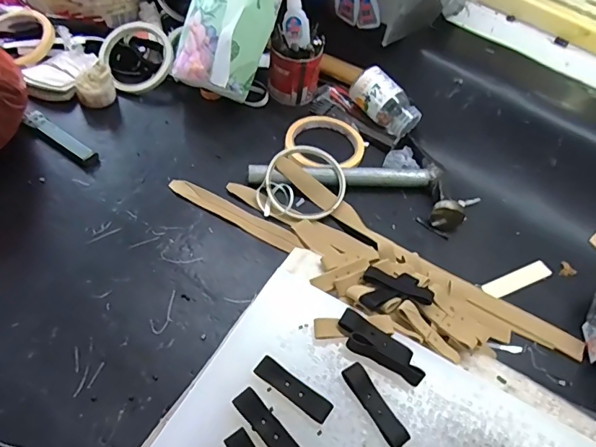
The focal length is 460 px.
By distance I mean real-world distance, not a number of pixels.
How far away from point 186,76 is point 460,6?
1.321 feet

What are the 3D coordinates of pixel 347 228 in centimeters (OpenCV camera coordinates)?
(5.2, 0.5, 48.1)

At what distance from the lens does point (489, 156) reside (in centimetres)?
54.9

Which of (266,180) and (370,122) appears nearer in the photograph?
(266,180)

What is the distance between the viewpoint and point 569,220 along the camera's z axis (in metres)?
0.520

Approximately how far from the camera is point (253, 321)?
0.355m

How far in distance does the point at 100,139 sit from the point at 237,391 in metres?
0.353

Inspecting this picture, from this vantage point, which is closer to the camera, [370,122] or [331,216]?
[331,216]

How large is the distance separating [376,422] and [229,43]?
0.385 metres

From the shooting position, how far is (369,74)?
54.9 centimetres

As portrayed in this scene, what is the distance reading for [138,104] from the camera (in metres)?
0.562

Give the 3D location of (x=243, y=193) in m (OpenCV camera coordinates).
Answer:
(-0.058, -0.032, 0.489)

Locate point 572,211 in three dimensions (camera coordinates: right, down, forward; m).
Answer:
(0.314, -0.014, 0.522)

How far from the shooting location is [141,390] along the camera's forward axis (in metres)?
0.358

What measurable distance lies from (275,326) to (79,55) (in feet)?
1.454

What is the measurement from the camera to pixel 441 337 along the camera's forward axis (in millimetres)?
374

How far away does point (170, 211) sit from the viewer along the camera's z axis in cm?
46.8

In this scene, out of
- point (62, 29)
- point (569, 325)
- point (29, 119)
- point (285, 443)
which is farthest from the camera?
point (62, 29)

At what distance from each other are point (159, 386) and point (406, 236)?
11.19 inches

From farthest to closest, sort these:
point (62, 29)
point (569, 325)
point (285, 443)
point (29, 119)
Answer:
point (62, 29) > point (29, 119) > point (569, 325) > point (285, 443)

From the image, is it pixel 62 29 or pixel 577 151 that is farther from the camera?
pixel 62 29

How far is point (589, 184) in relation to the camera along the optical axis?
1.706 feet

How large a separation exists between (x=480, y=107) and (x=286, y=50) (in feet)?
0.809
